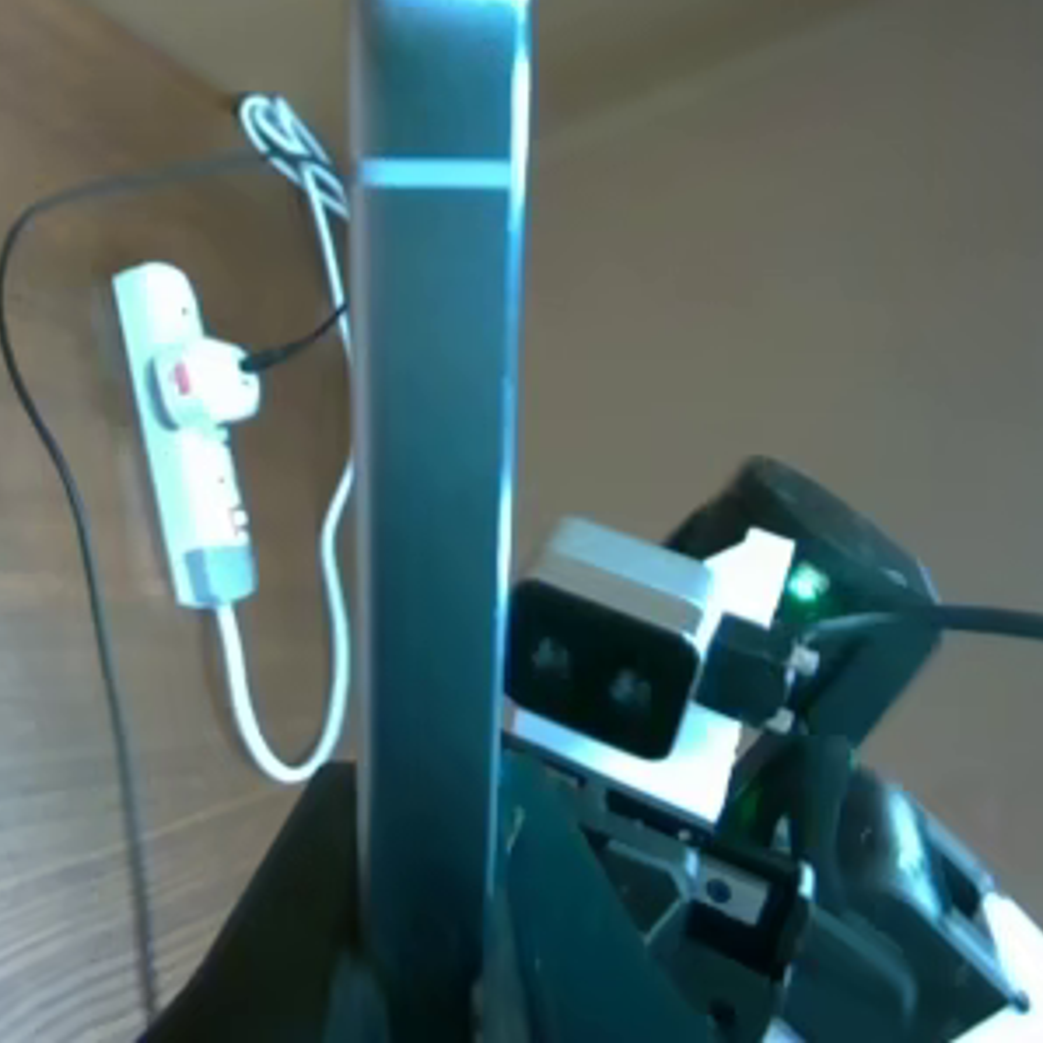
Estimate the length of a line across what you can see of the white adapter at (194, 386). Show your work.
Actual size: about 20.2 cm
Opposite edges: (171, 266), (237, 599)
Size in the image = sqrt((237 - 171)^2 + (599 - 266)^2) = 339 px
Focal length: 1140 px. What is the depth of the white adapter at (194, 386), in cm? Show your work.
Distance = focal length * actual size / size in the image = 1140 * 20.2 / 339 = 67.9 cm
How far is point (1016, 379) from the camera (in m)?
0.869
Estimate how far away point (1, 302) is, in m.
0.573
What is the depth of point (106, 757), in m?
0.550
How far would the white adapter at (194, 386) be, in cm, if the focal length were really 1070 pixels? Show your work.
Distance = focal length * actual size / size in the image = 1070 * 20.2 / 339 = 63.8 cm
